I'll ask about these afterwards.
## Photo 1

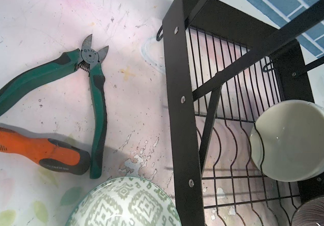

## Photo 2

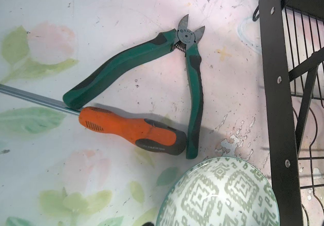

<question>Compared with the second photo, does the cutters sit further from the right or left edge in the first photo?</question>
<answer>Right</answer>
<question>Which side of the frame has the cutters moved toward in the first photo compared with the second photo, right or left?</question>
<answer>Left</answer>
